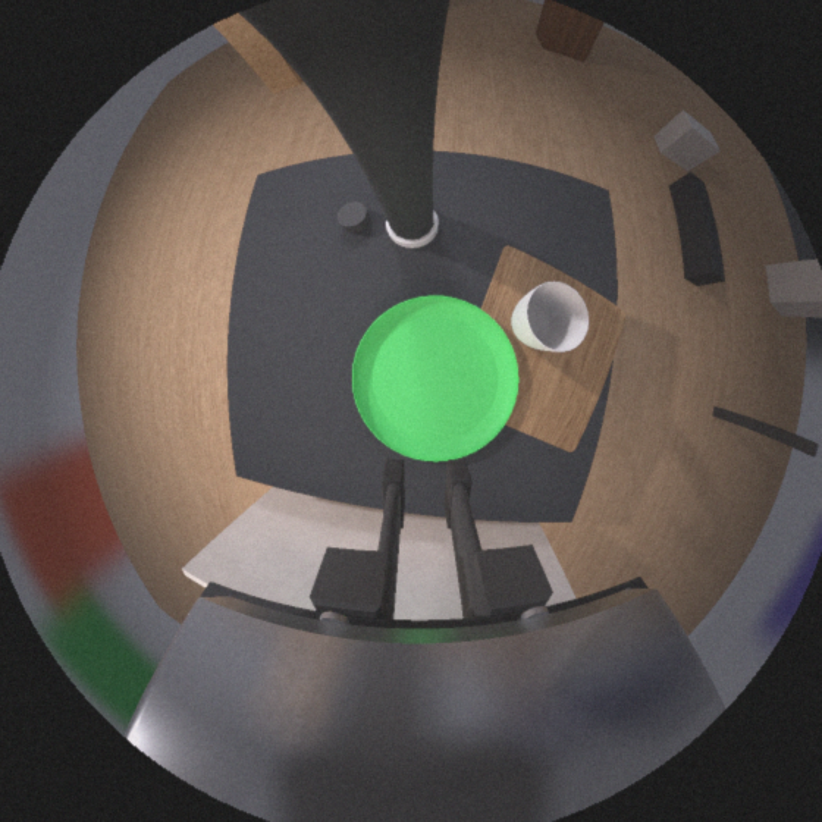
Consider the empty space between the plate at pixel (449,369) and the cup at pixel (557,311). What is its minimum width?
1.5 centimetres.
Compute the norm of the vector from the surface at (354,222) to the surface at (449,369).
31.1 centimetres.
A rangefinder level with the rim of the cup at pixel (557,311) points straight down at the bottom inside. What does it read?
11.5 centimetres.
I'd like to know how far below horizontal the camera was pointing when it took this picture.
76 deg.
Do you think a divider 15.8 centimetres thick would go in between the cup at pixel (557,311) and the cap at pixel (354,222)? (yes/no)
Yes.
